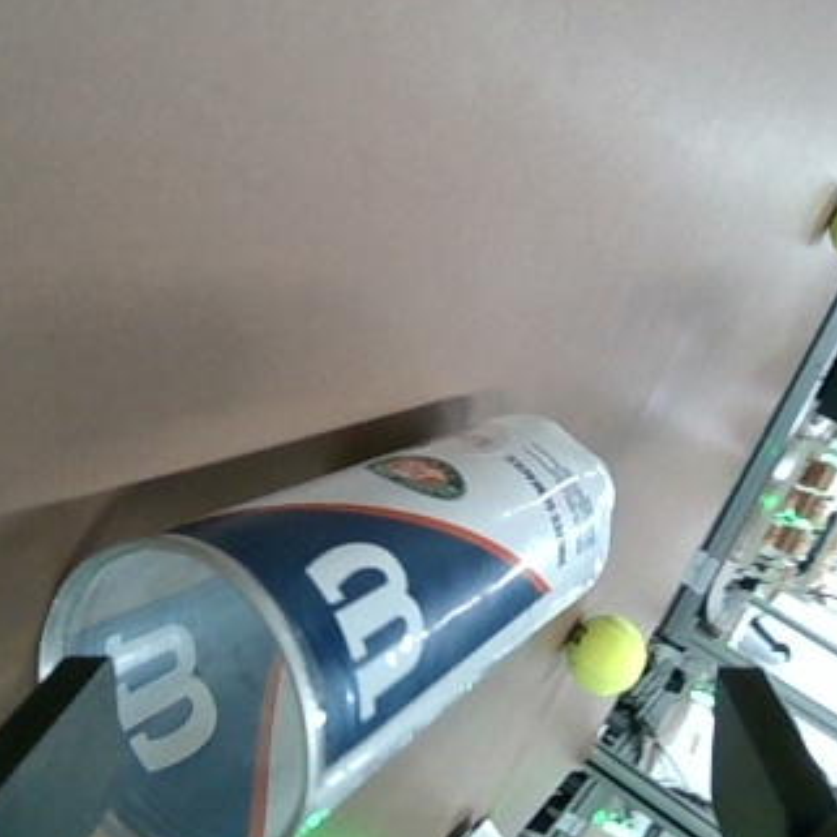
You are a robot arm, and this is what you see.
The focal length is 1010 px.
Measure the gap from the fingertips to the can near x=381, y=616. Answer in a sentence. The can near x=381, y=616 is 2.5 inches away.
